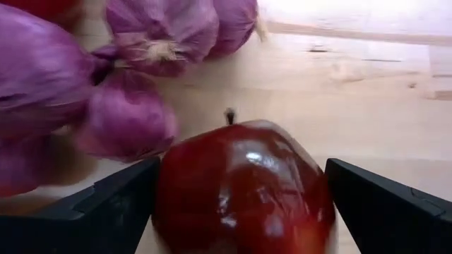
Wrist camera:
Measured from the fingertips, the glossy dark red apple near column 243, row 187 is 3.2 centimetres away.
